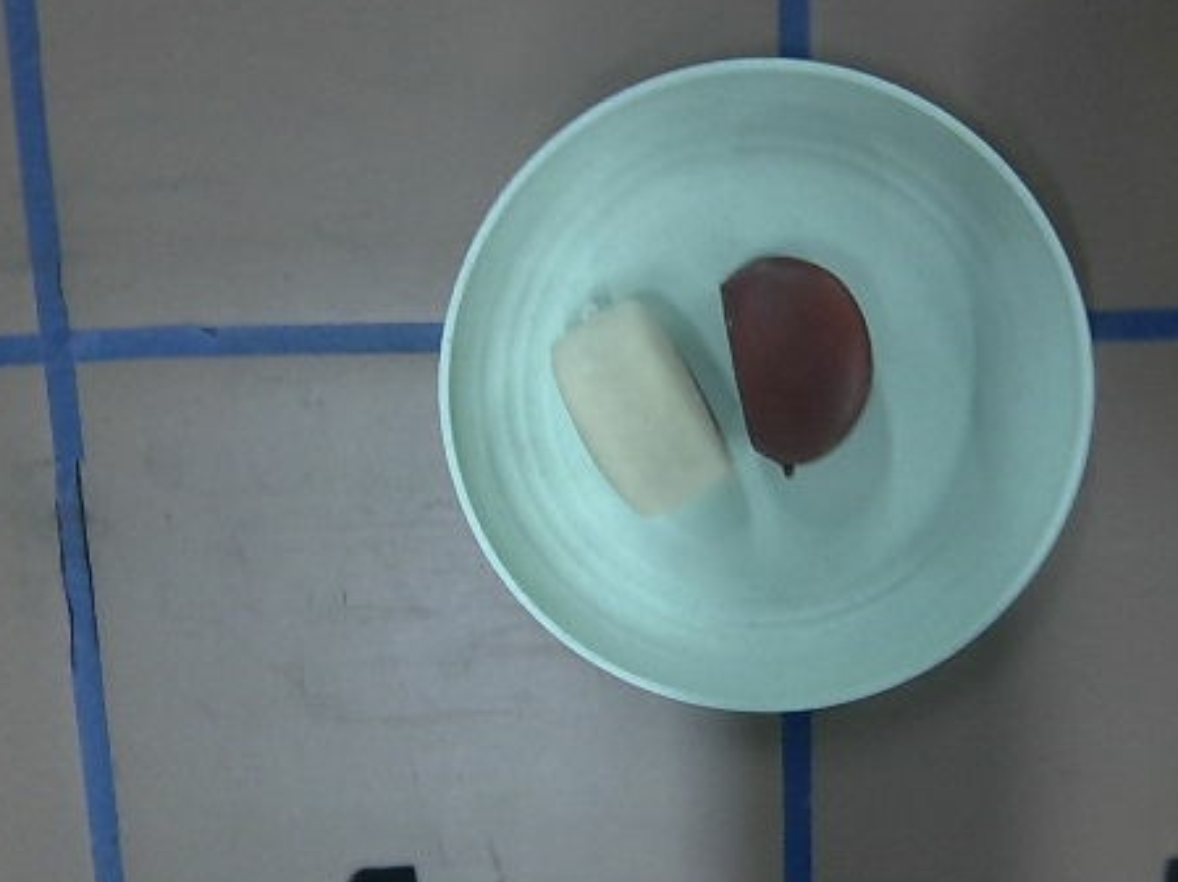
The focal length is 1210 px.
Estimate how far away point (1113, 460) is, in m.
0.383
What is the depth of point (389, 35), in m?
0.363
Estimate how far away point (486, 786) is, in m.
0.404
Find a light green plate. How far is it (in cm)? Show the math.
Position in the image: (806, 589)
Opposite edges: (442, 385), (1092, 385)
Apparent size = 1092 - 442 = 650 px
Actual size: about 19.2 cm
Distance from the camera = focal length * actual size / apparent size = 1210 * 19.2 / 650 = 35.7 cm
